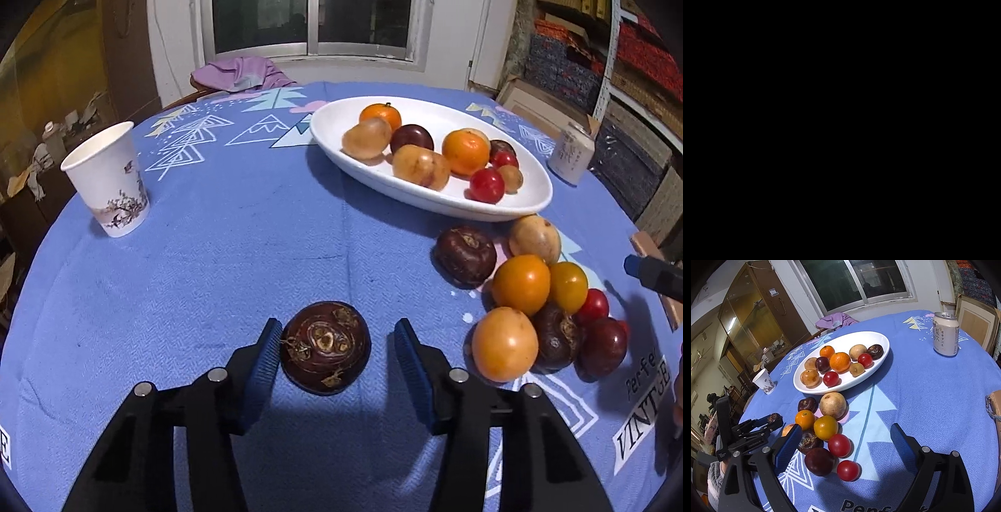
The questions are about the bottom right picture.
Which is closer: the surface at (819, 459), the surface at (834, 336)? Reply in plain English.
Of the surface at (819, 459) and the surface at (834, 336), the one in front from the camera's view is the surface at (819, 459).

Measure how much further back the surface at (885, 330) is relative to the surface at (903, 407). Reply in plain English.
Taking the surface at (903, 407) as the reference, the surface at (885, 330) is farther away by 0.20 meters.

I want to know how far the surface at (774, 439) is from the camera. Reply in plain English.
In this image, the depth of the surface at (774, 439) is roughly 0.22 meters.

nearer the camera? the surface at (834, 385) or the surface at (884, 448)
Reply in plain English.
Weighing the surface at (834, 385) against the surface at (884, 448) for camera distance, the nearer is the surface at (884, 448).

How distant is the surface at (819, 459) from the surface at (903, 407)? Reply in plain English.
Between the surface at (903, 407) and the surface at (819, 459), the distance is 0.14 meters.

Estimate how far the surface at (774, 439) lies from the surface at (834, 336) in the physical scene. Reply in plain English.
A straight line from the surface at (834, 336) to the surface at (774, 439) would be 0.46 meters long.

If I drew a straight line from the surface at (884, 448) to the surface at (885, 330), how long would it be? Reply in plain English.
The Euclidean distance from the surface at (884, 448) to the surface at (885, 330) measures 0.38 meters.

